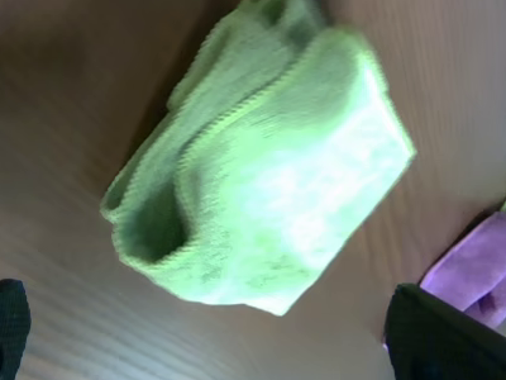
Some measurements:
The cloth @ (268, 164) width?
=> About 12.5 cm.
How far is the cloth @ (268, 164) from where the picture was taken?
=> About 18.0 cm.
